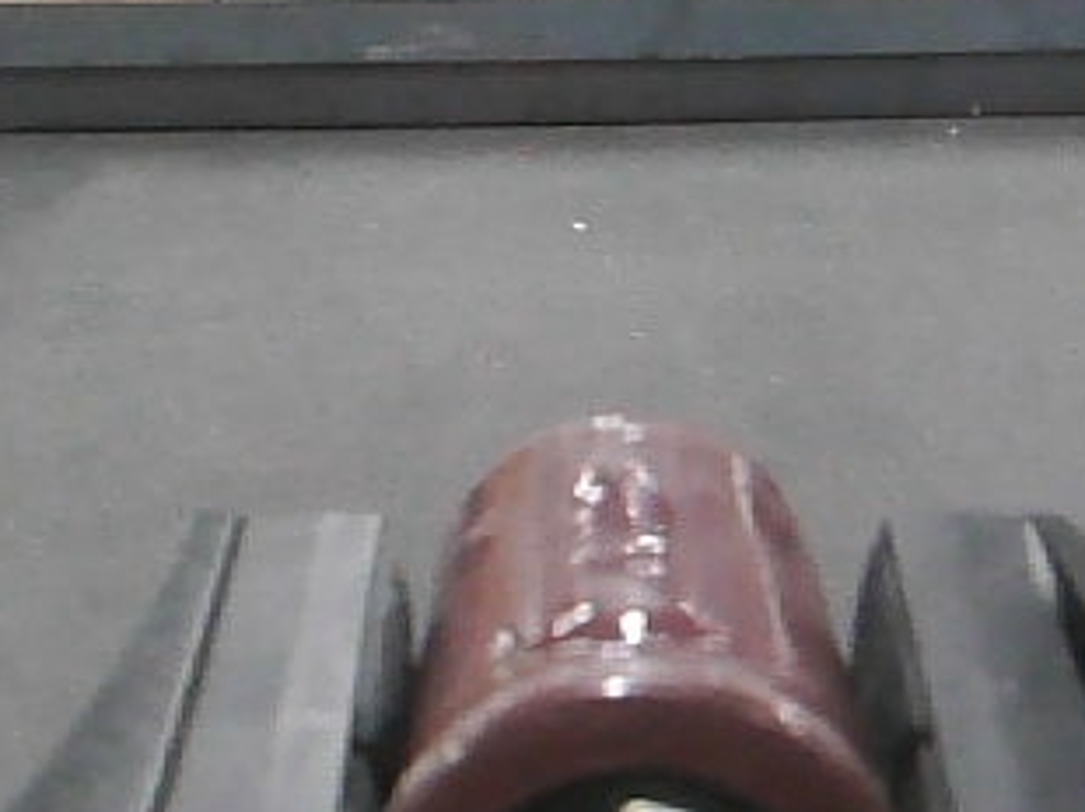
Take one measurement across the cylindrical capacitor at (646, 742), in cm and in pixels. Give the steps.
Physical size ≈ 2.5 cm
Endpoints: (407, 742), (866, 742)
Apparent size = 866 - 407 = 459 px
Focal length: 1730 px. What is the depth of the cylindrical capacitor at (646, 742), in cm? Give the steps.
Depth = focal length · physical size / apparent size = 1730 · 2.5 / 459 = 9.4 cm
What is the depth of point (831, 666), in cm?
10.1
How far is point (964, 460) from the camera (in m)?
0.642
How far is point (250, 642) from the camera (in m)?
0.095
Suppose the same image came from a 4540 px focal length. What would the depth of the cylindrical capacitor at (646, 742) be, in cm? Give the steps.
Depth = focal length · physical size / apparent size = 4540 · 2.5 / 459 = 24.7 cm
